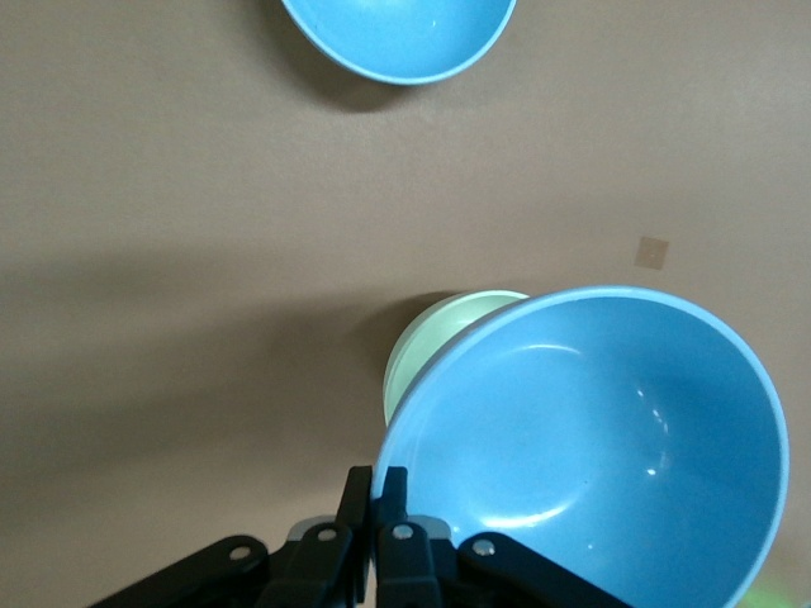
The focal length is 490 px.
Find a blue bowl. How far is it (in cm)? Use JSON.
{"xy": [601, 424], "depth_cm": 18.4}
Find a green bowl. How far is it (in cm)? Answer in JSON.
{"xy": [440, 322], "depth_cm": 28.3}
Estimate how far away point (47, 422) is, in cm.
28.6
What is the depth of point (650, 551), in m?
0.171
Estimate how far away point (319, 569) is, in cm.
10.1
